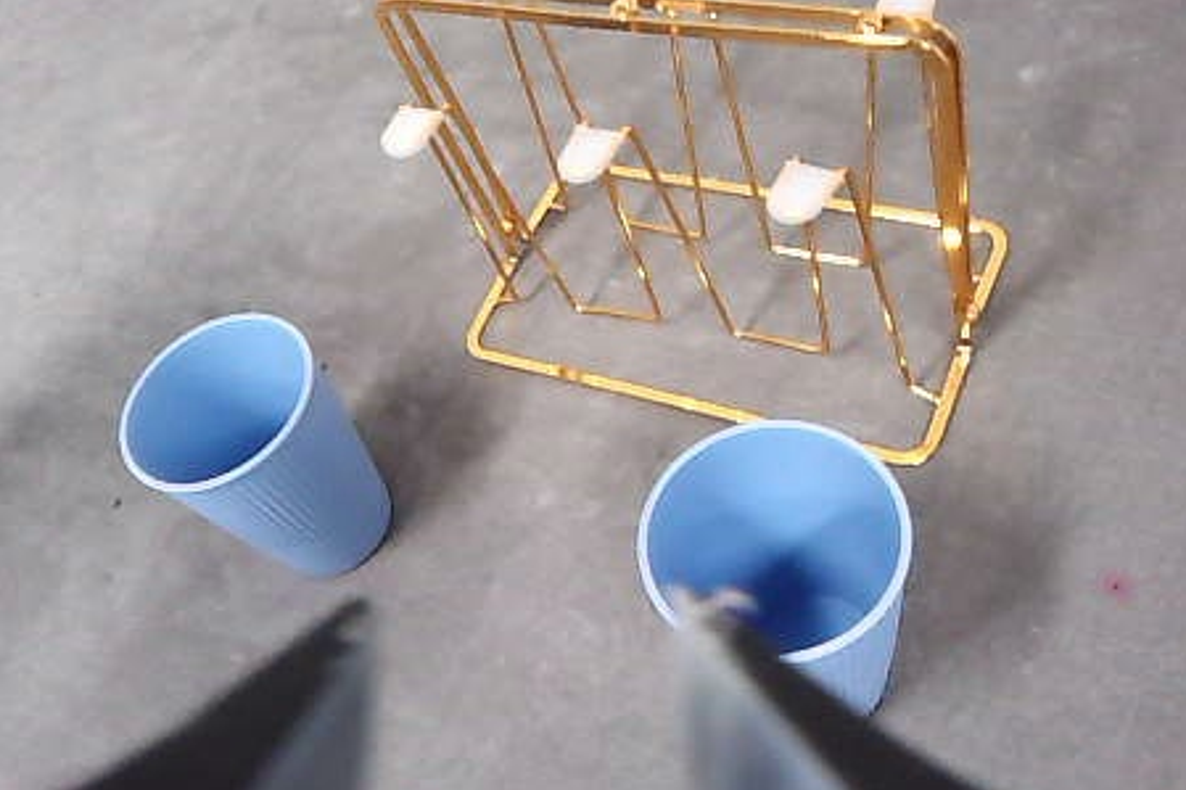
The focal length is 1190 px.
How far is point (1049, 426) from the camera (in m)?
0.469
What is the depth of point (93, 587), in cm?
56.9
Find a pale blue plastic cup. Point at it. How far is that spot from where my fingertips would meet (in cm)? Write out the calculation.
Where the fingertips would meet: at (556, 681), depth ≈ 12.3 cm
Pale blue plastic cup: at (236, 424), depth ≈ 52.2 cm
Ahead = object depth - fingertip depth = 52.2 - 12.3 = 39.9 cm
Right of the fingertips ≈ -13.7 cm
Down from the fingertips ≈ -1.7 cm
Straight-line distance = √(ahead² + right² + down²) = √(39.9² + (-13.7)² + (-1.7)²) = 42.2 cm
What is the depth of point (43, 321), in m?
0.683
